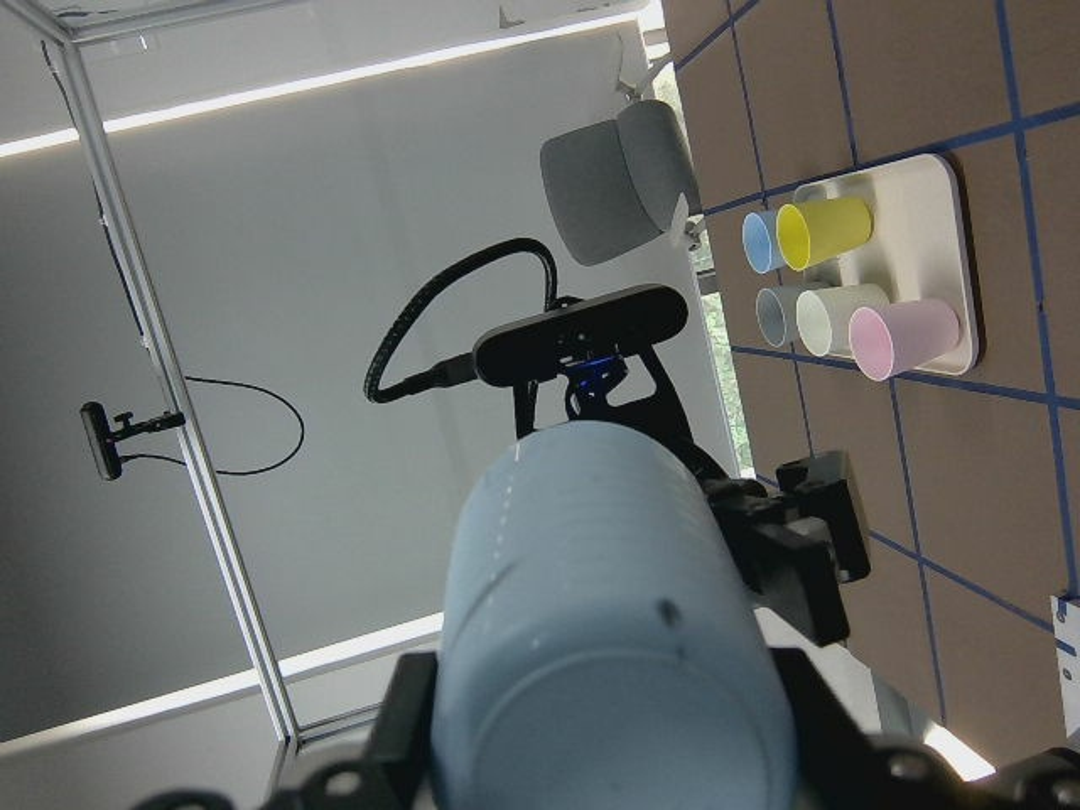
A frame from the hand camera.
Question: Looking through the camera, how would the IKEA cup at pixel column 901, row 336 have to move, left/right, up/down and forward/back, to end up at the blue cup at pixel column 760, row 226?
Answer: 0.083m to the left / 0.153m up / 0.203m forward.

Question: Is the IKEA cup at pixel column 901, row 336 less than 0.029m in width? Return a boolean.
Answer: False

